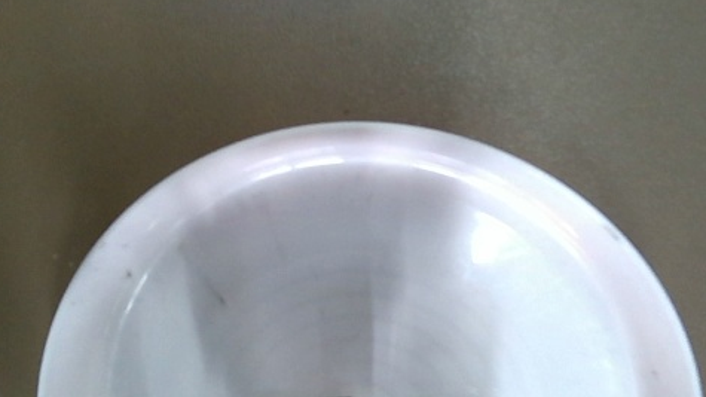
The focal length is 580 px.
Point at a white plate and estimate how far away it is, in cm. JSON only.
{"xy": [406, 269], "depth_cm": 16.1}
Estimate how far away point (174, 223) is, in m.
0.157
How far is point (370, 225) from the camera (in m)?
0.157
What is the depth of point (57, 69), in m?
0.162
